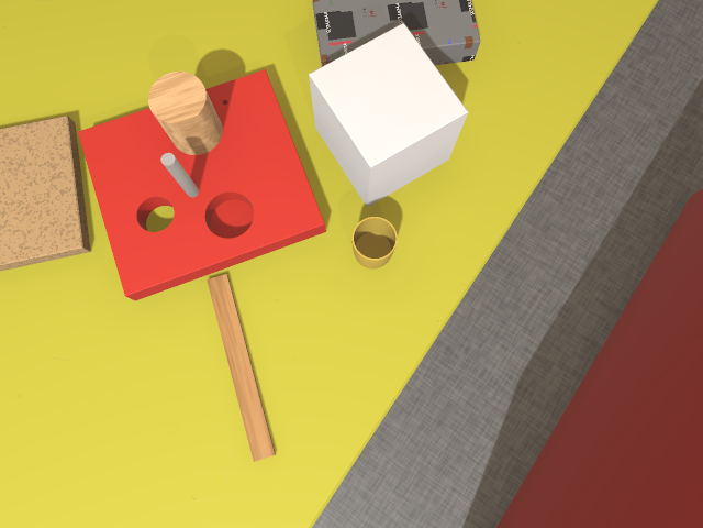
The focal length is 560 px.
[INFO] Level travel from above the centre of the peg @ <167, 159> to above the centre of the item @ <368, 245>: 13.3 centimetres
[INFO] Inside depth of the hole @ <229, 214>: 1.6 centimetres
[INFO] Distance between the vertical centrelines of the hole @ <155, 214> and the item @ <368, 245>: 15.4 centimetres
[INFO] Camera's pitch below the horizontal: 76 degrees
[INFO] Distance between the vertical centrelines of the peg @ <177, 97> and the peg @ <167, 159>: 4.6 centimetres
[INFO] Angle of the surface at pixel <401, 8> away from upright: 90 degrees
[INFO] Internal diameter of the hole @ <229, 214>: 3.4 centimetres
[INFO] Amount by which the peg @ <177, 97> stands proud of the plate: 4.7 centimetres
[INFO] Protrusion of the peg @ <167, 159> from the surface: 5.5 centimetres
